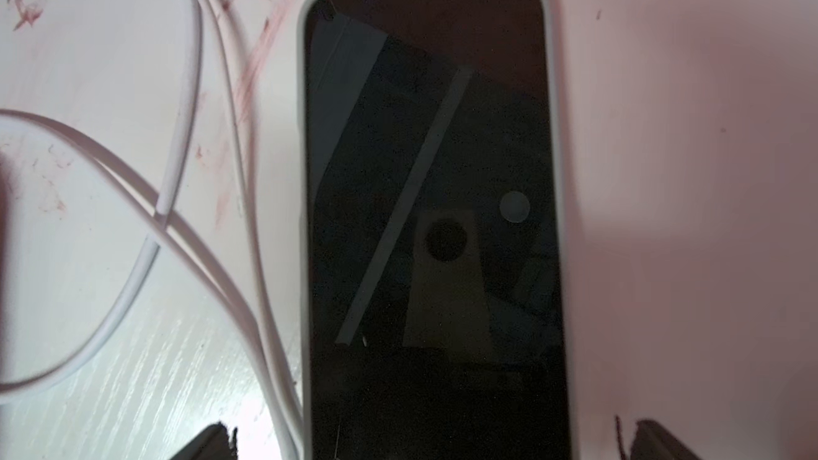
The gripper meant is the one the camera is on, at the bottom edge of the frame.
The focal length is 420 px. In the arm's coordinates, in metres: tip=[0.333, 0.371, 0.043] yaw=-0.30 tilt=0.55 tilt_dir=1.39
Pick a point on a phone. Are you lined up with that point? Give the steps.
Phone: pixel (438, 454)
Spot straight below the gripper: (432, 413)
Gap right in the image ≈ 0.002 m
Gap up in the image ≈ -0.010 m
Image right, in the arm's axes = (cos(yaw), sin(yaw)) = (cos(-0.30), sin(-0.30)) = (0.955, -0.296)
Image up, in the arm's axes = (-sin(yaw), cos(yaw)) = (0.296, 0.955)
Move = gap right × image right + gap up × image up = 0.002 × (0.955, -0.296) + (-0.010) × (0.296, 0.955) = (-0.001, -0.010) m
Target = tip + move = (0.333, 0.371) + (-0.001, -0.010) = (0.332, 0.361) m
Length of the move = √((-0.001)² + (-0.010)²) = 0.010 m
Lined up (within 0.02 m)? 0.010 < 0.02, so yes
